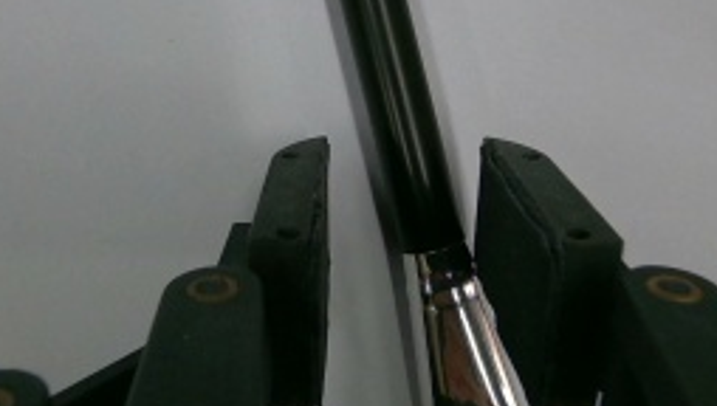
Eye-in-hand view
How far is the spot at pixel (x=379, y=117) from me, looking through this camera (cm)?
It's about 9.1 centimetres away.
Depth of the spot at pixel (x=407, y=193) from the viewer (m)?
0.090 metres from the camera.
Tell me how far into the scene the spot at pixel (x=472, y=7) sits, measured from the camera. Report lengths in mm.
Roughly 116 millimetres.
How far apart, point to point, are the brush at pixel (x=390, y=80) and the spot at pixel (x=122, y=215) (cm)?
They're about 5.2 centimetres apart.
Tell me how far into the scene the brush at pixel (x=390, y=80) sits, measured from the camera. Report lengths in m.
Approximately 0.089 metres.
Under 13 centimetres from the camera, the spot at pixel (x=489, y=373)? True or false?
True
